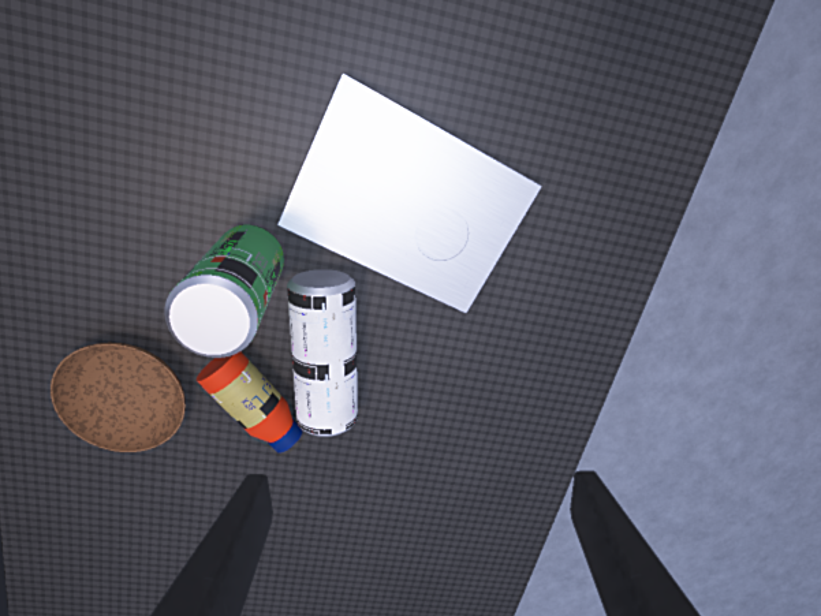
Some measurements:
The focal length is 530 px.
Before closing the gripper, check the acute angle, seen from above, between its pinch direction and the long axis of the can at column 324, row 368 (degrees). 87 degrees.
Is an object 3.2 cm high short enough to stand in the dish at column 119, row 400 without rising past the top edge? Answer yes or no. No.
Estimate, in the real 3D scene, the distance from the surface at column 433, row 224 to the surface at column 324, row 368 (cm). 14.4 cm.
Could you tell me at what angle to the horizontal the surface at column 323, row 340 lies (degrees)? 3 degrees.
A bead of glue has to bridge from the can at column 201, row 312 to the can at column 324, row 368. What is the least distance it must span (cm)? 0.8 cm.
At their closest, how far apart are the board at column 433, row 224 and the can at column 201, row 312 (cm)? 1.1 cm.
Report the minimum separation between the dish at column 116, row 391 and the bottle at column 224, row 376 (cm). 1.7 cm.
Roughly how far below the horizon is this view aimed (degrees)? 67 degrees.
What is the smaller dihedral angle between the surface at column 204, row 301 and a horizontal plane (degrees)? 0 degrees.
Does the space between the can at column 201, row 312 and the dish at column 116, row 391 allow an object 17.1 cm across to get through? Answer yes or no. No.
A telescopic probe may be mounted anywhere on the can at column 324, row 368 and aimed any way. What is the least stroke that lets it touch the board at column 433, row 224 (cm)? 1.2 cm.
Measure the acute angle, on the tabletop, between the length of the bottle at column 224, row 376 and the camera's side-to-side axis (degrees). 57 degrees.
